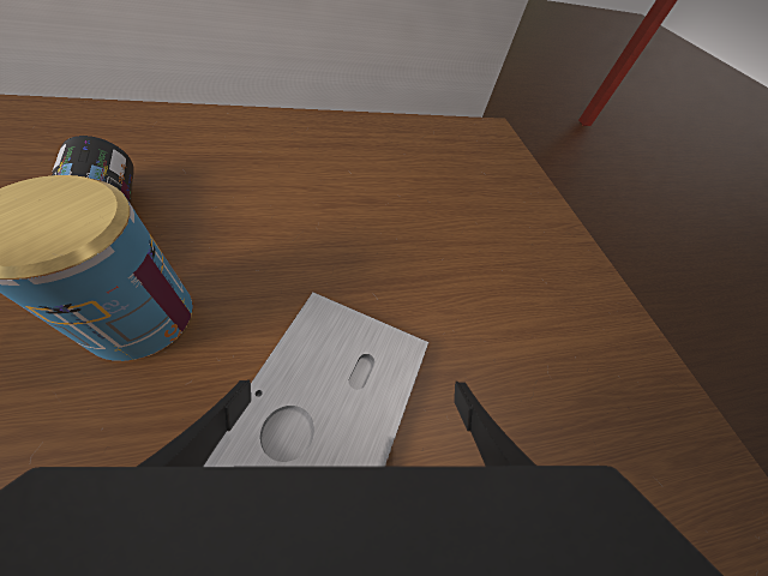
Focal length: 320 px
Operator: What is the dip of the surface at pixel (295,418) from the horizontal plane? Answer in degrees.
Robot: 0
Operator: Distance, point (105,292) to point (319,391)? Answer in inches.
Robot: 5.6
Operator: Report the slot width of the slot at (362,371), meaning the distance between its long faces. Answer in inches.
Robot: 0.5
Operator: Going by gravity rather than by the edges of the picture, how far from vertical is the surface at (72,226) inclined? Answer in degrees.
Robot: 90
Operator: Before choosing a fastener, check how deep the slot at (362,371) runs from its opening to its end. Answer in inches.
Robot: 0.3
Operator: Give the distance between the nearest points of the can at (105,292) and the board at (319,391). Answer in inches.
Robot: 2.8
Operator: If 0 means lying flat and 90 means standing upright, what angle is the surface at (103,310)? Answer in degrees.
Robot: 90
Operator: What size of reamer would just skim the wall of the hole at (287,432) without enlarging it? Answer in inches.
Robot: 1.4
